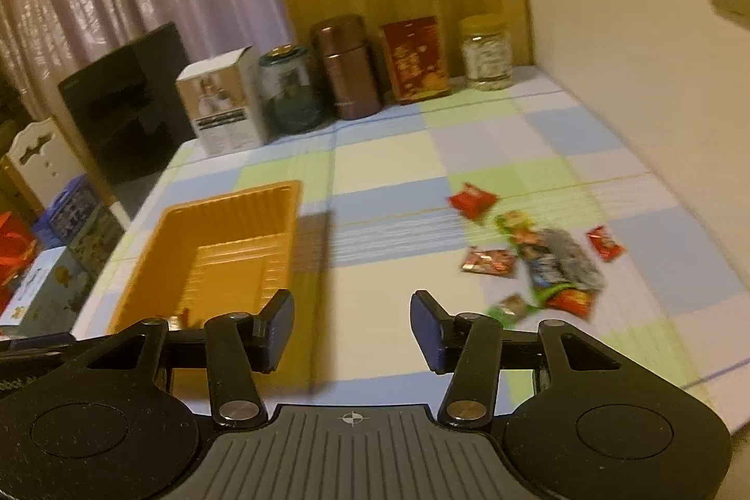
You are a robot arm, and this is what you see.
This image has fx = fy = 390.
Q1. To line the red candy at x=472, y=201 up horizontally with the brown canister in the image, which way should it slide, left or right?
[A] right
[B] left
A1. [B] left

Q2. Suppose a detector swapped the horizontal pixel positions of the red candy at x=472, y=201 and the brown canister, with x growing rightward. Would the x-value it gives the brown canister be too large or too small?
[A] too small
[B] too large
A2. [B] too large

